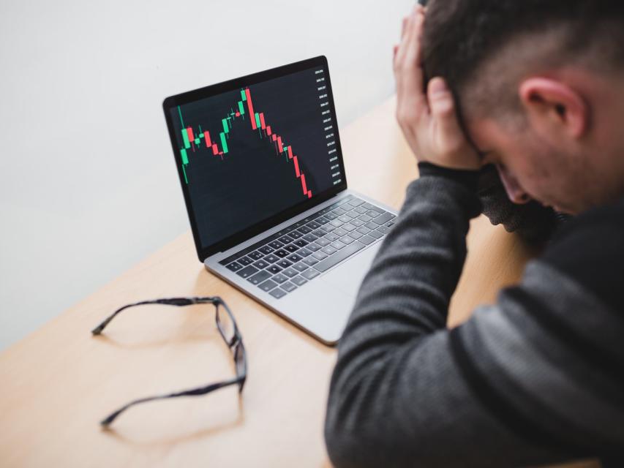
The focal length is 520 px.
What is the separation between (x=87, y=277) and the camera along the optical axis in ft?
3.45

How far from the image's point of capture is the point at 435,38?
56 cm

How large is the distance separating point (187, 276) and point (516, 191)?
51cm

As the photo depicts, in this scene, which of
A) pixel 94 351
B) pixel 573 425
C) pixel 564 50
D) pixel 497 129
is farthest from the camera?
pixel 94 351

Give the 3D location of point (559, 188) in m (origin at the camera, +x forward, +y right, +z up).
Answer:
(0.56, 0.26, 0.05)

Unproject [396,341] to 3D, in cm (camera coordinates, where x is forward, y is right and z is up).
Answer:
(51, 8, -11)

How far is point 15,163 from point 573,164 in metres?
0.84

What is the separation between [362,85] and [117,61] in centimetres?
90

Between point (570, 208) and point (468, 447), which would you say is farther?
point (570, 208)

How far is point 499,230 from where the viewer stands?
89 cm

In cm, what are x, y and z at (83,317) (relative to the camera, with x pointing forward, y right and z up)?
(77, -34, -13)

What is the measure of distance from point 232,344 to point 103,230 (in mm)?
510

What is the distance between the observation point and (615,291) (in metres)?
0.38

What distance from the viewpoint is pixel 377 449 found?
0.46 meters

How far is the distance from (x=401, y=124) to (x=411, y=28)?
0.37ft

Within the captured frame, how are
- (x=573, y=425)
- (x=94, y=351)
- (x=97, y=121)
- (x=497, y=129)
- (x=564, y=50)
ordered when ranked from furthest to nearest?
(x=97, y=121) > (x=94, y=351) > (x=497, y=129) > (x=564, y=50) > (x=573, y=425)

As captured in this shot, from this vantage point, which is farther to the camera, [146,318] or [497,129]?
[146,318]

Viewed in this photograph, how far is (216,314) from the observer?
73cm

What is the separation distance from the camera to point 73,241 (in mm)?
1006

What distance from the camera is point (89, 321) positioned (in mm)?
766

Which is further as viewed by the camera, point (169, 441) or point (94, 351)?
point (94, 351)

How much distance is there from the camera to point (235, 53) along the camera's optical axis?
1.19 metres

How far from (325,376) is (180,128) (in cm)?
41
